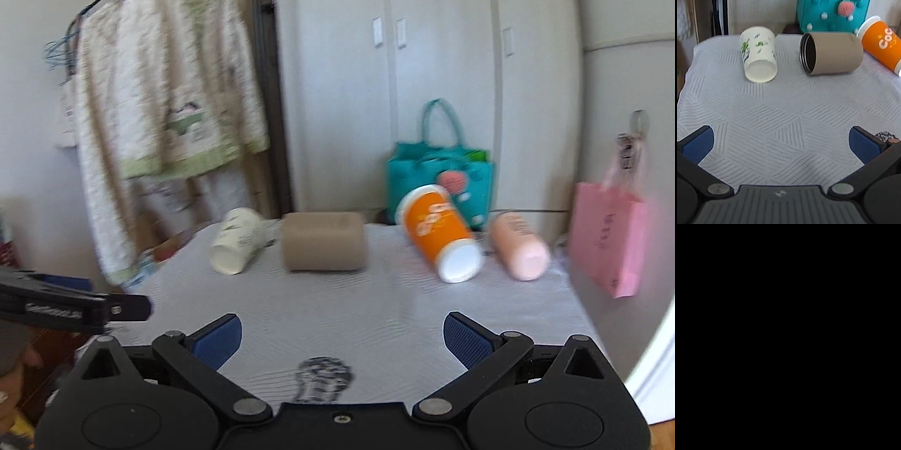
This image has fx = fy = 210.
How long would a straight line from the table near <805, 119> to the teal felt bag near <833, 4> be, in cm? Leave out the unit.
64.8

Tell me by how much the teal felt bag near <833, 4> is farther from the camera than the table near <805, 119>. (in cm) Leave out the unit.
45.2

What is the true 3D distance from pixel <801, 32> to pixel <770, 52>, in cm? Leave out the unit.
60.5

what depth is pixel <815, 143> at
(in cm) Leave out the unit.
27.5

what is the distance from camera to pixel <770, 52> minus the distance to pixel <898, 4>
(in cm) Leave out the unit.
-70.3

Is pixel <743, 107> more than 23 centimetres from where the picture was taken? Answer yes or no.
yes

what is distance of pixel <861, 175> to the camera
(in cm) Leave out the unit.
7.2

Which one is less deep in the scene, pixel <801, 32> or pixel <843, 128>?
pixel <843, 128>

